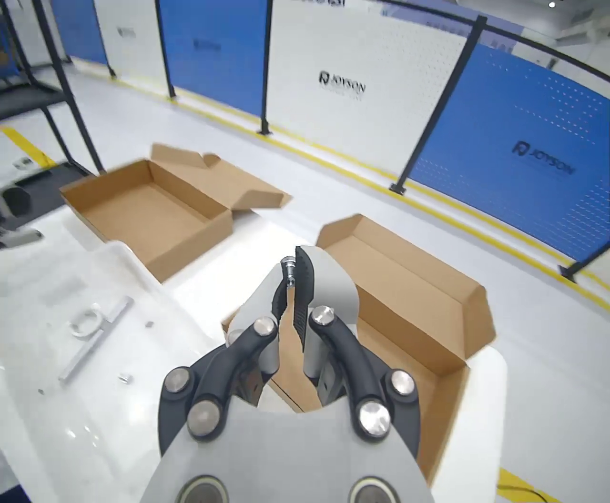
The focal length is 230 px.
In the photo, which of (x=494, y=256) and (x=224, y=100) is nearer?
(x=494, y=256)

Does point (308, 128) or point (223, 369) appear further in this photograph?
point (308, 128)

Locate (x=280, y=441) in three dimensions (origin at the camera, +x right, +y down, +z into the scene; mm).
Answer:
(-4, 46, 53)

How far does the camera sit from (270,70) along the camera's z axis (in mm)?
1664

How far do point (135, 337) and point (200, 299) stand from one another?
110mm

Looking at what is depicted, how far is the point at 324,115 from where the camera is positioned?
5.488 feet

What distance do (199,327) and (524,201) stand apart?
184.9cm

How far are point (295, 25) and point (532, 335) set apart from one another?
92.93 inches

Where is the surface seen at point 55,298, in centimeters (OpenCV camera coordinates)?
(-41.6, 8.9, 36.5)

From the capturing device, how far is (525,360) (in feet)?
3.472

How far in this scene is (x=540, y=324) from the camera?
120.8 cm

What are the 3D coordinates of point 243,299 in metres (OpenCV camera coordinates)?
(-0.103, 0.099, 0.424)

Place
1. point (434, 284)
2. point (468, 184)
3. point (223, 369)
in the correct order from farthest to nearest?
1. point (468, 184)
2. point (434, 284)
3. point (223, 369)

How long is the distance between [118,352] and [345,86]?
1791 millimetres

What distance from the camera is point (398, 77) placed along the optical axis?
1.309 meters

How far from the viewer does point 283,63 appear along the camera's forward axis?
1.594 metres

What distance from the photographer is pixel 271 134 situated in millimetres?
1931

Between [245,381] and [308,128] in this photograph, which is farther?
[308,128]

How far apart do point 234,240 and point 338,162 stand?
1.490 meters

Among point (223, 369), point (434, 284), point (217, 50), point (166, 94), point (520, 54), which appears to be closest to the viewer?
point (223, 369)

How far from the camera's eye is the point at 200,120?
79.11 inches

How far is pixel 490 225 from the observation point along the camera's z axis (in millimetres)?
1487

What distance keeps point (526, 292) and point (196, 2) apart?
10.112 feet
